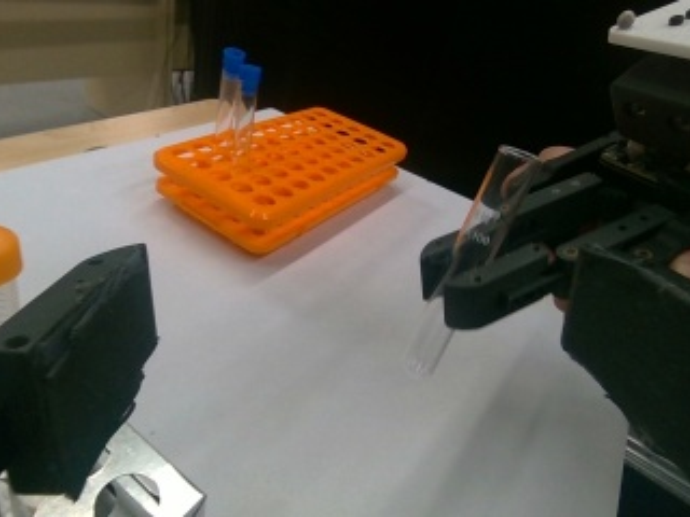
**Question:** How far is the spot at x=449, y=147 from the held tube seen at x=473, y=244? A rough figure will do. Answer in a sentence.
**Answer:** distance from the spot at x=449, y=147 to the held tube seen at x=473, y=244 is roughly 99 centimeters

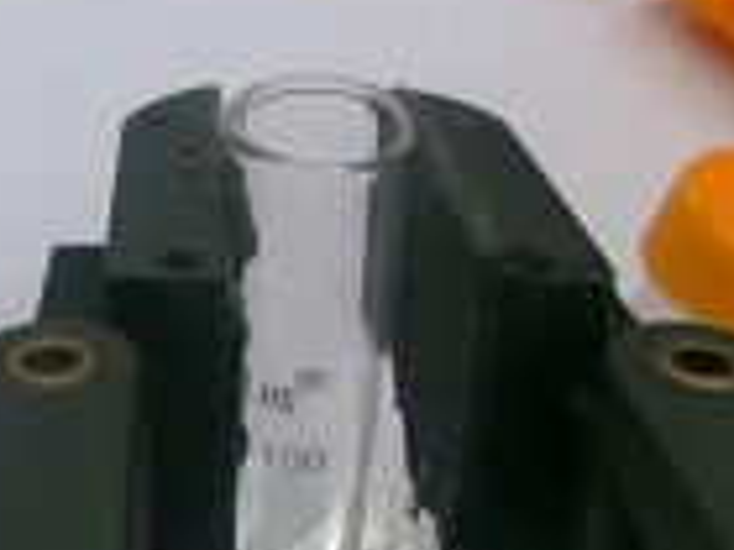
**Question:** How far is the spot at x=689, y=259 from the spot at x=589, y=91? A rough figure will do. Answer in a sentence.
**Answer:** distance from the spot at x=689, y=259 to the spot at x=589, y=91 is roughly 25 centimeters

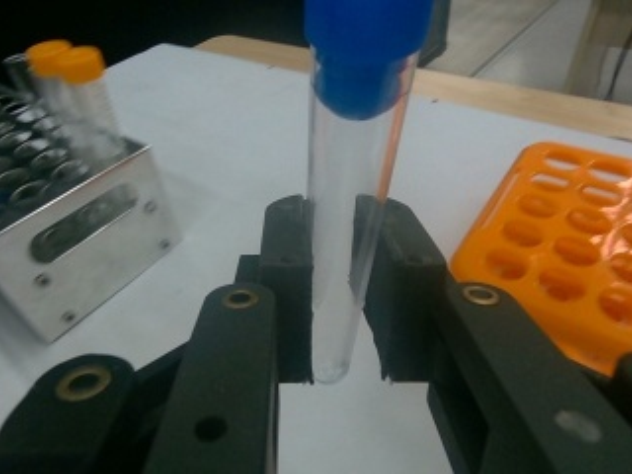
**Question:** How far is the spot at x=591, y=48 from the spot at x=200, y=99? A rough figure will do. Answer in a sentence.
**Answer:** distance from the spot at x=591, y=48 to the spot at x=200, y=99 is roughly 134 centimeters

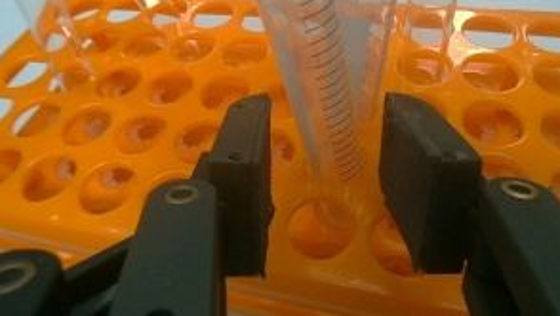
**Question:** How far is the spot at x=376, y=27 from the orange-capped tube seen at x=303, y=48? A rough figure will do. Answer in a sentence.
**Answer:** distance from the spot at x=376, y=27 to the orange-capped tube seen at x=303, y=48 is roughly 2 centimeters

